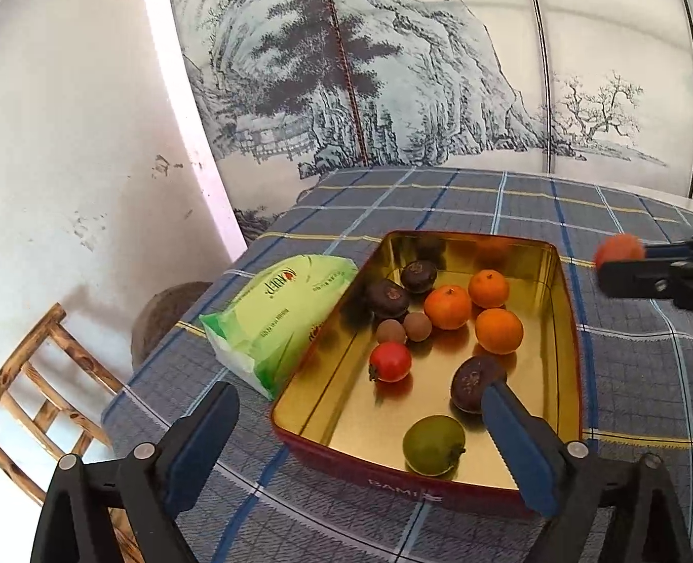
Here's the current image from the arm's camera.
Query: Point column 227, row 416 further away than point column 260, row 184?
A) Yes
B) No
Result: B
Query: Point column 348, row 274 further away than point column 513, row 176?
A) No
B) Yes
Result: A
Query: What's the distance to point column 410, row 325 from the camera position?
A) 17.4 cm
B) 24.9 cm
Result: B
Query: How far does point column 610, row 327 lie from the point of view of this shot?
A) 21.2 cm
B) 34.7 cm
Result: A
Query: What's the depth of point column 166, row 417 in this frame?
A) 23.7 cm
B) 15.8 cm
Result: A
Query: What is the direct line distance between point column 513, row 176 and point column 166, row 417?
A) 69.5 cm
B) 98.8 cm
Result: A
